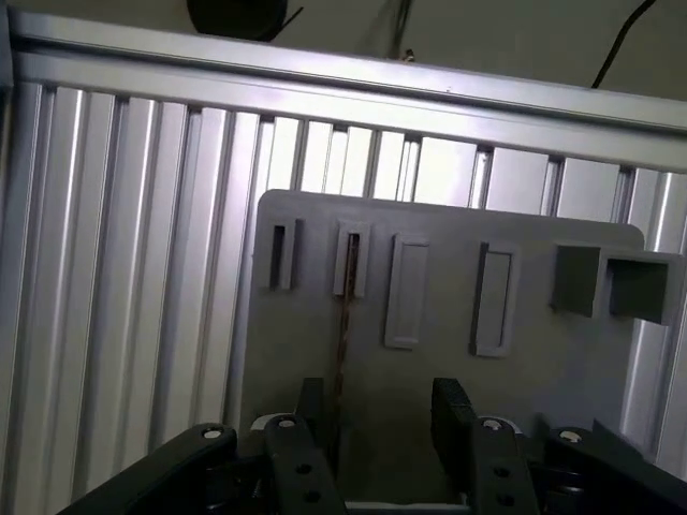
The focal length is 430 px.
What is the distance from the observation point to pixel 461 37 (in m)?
0.997

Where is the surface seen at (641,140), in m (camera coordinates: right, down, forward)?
(0.162, -0.067, 0.229)

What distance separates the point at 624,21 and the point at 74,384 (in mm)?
1278

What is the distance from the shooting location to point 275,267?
207 millimetres

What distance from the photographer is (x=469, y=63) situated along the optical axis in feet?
3.278

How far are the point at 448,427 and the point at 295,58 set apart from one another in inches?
7.72

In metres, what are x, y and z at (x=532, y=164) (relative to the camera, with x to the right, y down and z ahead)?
(0.102, -0.053, 0.228)

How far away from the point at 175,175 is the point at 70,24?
9.7cm

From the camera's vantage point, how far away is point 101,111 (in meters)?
0.227

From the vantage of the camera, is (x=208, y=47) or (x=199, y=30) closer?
(x=208, y=47)

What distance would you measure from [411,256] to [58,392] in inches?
8.22

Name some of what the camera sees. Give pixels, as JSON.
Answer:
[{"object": "grey plastic tray", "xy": [451, 371]}]

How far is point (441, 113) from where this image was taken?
0.228m

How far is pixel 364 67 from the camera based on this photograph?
226 mm

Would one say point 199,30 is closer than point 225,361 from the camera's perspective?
No

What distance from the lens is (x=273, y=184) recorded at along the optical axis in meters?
0.229

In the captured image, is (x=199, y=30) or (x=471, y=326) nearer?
(x=471, y=326)

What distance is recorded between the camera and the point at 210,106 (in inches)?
8.99
